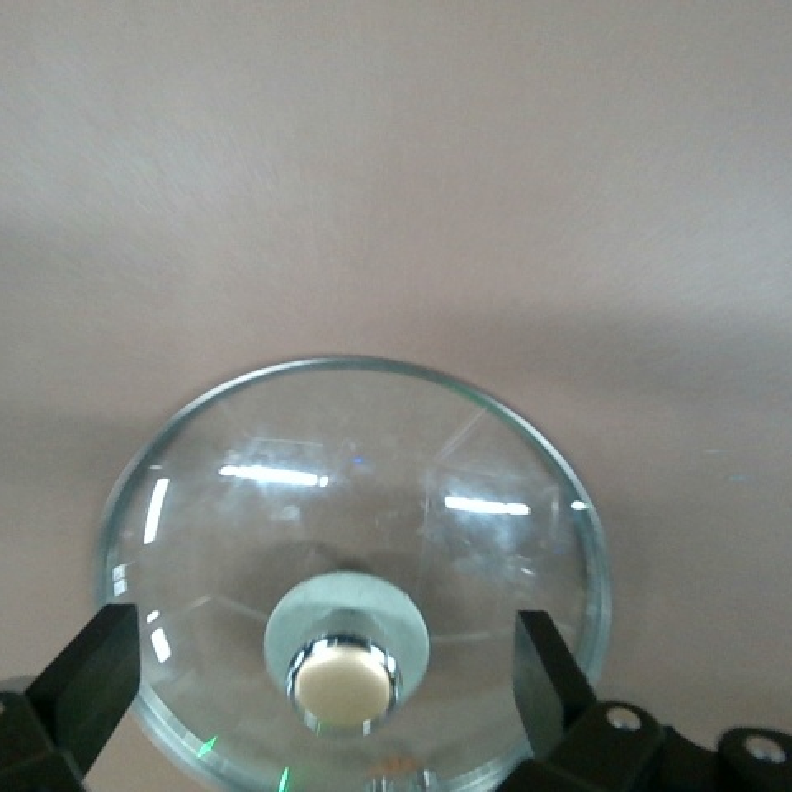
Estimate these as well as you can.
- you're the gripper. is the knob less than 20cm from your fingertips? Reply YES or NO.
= YES
